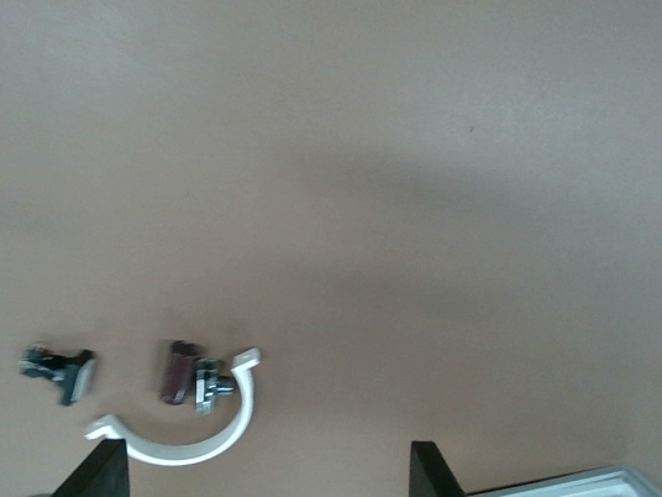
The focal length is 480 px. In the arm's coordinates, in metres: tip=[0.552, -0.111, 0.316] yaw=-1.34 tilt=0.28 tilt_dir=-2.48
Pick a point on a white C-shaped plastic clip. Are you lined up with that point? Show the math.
White C-shaped plastic clip: at (162, 454)
Going straight down, the gripper lands at: (248, 241)
Offset right in the picture ≈ -0.109 m
Offset up in the picture ≈ -0.237 m
Picture right, in the arm's axes = (cos(yaw), sin(yaw)) = (cos(-1.34), sin(-1.34)) = (0.229, -0.973)
Picture up, in the arm's axes = (-sin(yaw), cos(yaw)) = (0.973, 0.229)
Move = offset right * picture right + offset up * picture up = -0.109 * (0.229, -0.973) + (-0.237) * (0.973, 0.229) = (-0.256, 0.052) m
Goal = tip + move = (0.552, -0.111) + (-0.256, 0.052) = (0.296, -0.059) m
Length of the move = sqrt((-0.256)^2 + 0.052^2) = 0.261 m
Lined up (within 0.02 m)? 0.261 >= 0.02, so no
